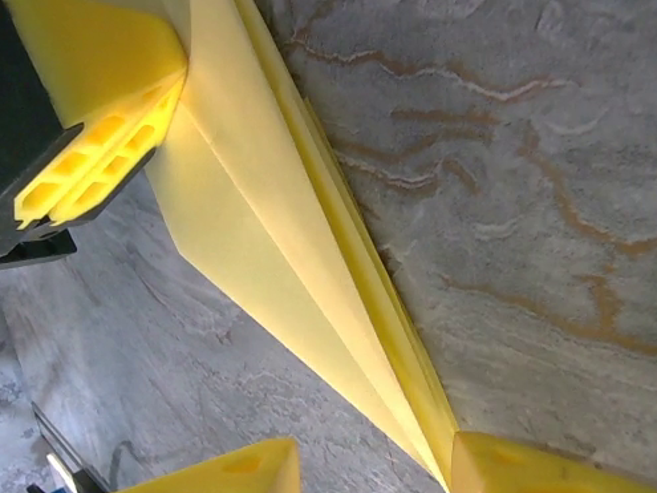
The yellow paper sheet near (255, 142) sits 3.0 in from the gripper's fingertips.
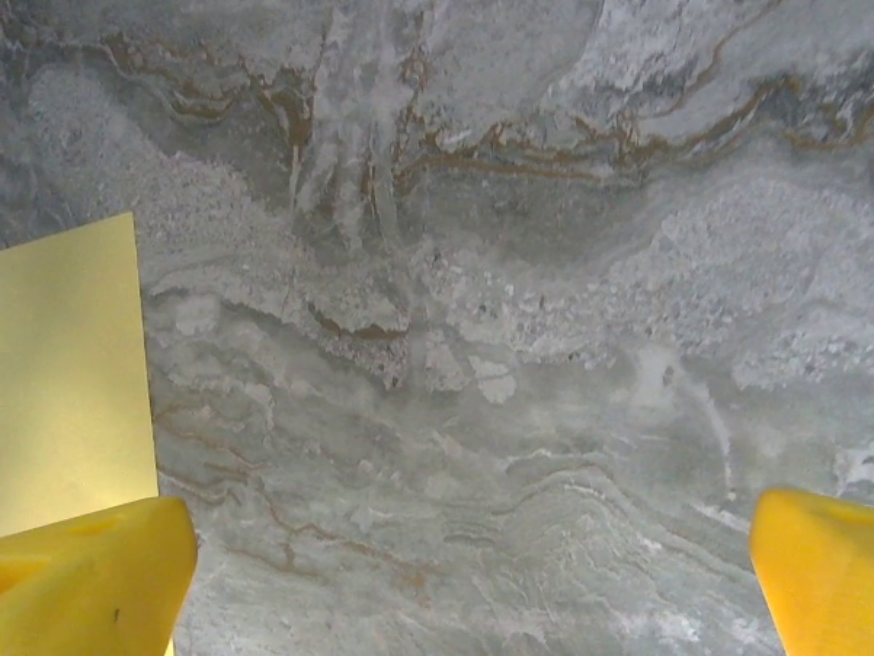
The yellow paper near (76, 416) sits 9.3 in from the gripper's fingertips.
